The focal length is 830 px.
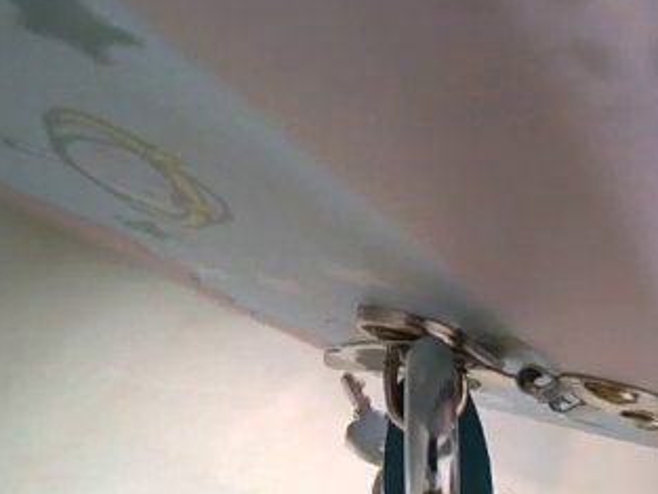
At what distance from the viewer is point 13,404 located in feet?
0.37

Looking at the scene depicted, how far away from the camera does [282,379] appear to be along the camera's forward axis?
157 millimetres

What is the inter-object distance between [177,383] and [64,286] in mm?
29

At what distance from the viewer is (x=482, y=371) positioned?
9.7 centimetres

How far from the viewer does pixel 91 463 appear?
12.5cm

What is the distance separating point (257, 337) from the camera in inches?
5.84

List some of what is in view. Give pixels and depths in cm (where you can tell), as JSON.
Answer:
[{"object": "padlock", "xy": [476, 482], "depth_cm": 8.6}, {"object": "hasp", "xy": [568, 389]}]

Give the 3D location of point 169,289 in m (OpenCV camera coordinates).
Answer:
(-0.024, 0.006, 0.129)

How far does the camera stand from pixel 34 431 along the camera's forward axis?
0.380ft

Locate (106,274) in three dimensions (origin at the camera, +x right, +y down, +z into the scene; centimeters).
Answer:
(-3.1, 0.4, 12.0)

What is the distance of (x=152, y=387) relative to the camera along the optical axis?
0.13 meters

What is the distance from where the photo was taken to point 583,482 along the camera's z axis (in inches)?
13.17
